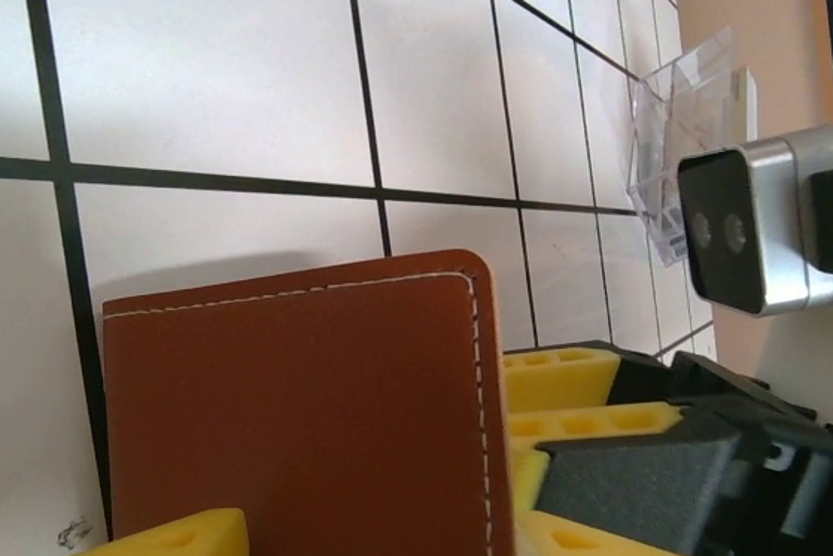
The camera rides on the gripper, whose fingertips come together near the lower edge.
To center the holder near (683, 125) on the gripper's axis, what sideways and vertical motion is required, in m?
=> right 0.211; up 0.016
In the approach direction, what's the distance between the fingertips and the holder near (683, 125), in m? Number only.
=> 0.346
